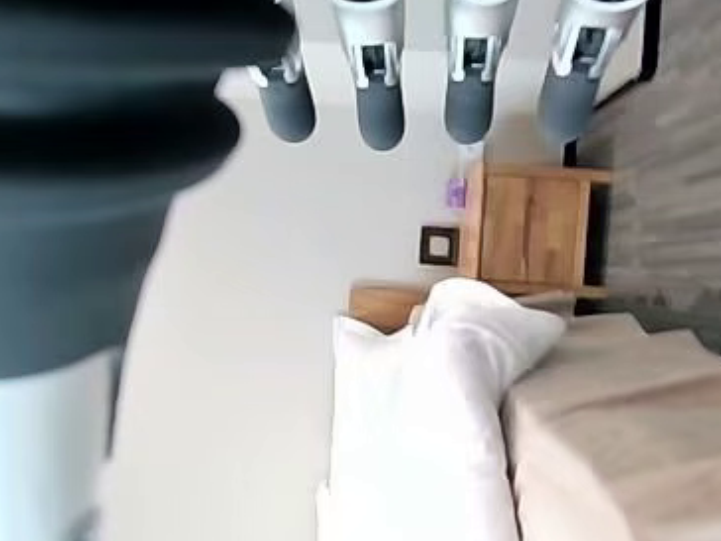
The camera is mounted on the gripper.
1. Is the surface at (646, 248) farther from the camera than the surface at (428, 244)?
no
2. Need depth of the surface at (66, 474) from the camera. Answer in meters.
0.108 metres
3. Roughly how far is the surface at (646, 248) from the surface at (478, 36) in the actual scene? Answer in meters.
1.617 metres
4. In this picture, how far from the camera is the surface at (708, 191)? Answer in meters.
1.357 metres
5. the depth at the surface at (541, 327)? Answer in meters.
0.829 metres
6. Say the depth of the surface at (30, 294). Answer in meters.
0.084 metres
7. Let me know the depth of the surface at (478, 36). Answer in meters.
0.154 metres
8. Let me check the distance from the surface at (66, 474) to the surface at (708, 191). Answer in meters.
1.506 metres
